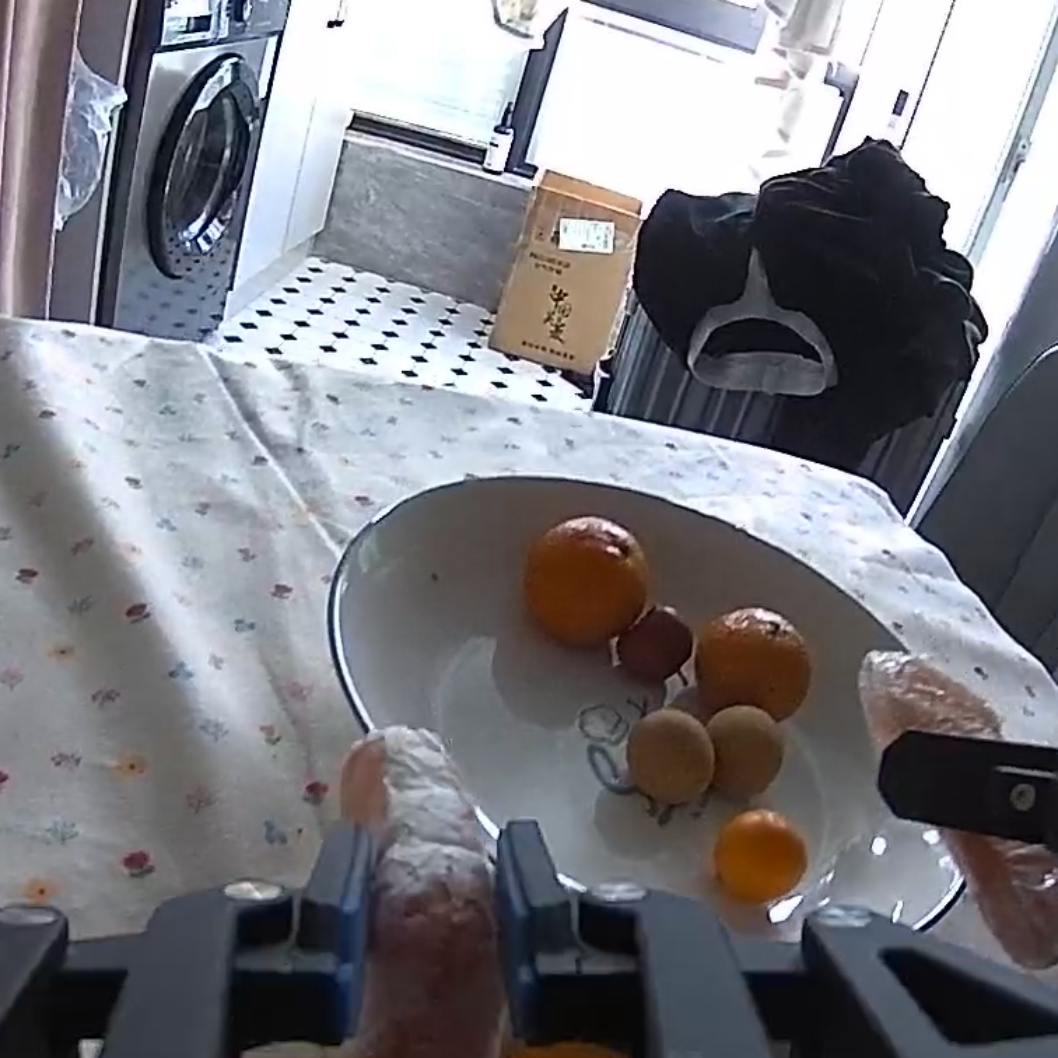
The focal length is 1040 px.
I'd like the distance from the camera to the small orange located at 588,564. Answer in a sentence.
Relative to the camera, the small orange located at 588,564 sits at a depth of 13.2 in.
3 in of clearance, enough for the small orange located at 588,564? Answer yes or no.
Yes
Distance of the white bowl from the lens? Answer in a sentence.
The camera is separated from the white bowl by 12.6 in.
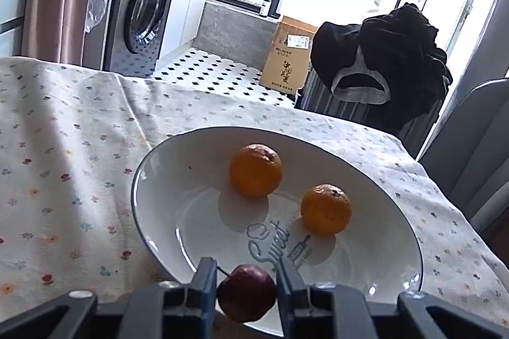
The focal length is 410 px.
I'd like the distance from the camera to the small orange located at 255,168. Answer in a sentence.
Relative to the camera, the small orange located at 255,168 sits at a depth of 12.2 in.
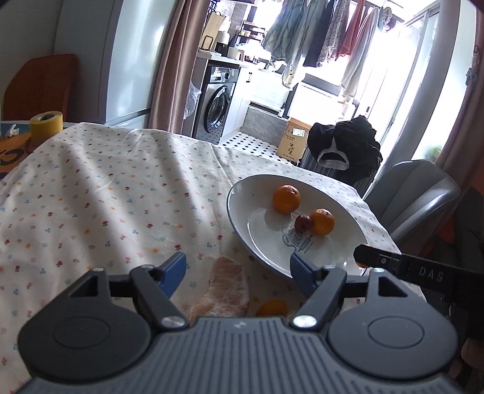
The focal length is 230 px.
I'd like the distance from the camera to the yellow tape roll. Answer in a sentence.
Relative to the camera, the yellow tape roll sits at a depth of 12.2 in.
